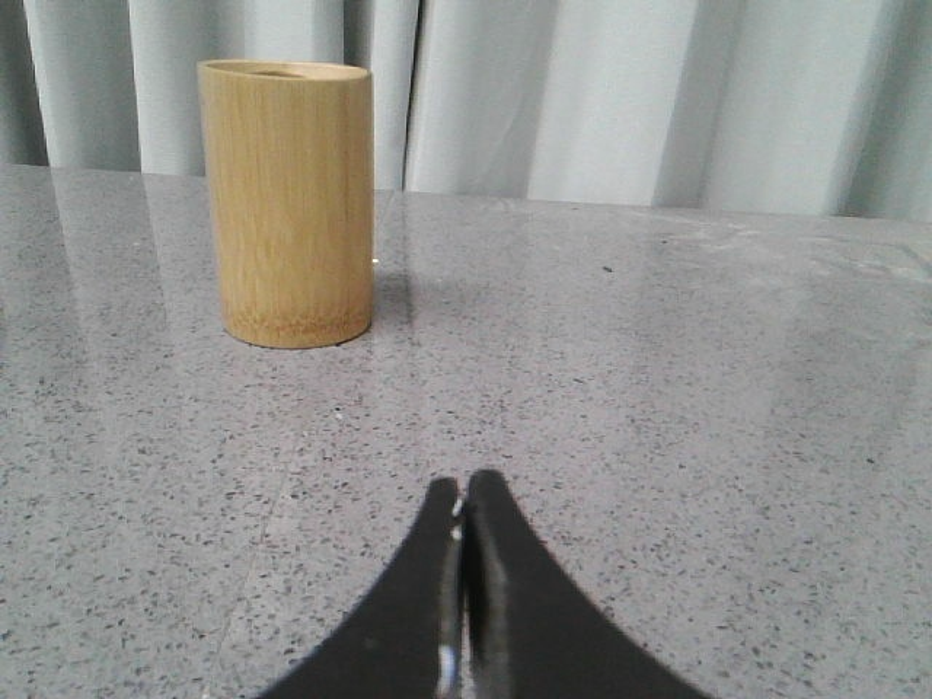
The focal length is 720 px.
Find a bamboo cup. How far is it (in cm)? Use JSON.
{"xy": [286, 124], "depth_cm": 30.7}
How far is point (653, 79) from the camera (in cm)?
63.0
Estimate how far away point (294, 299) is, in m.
0.341
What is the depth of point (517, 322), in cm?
40.5
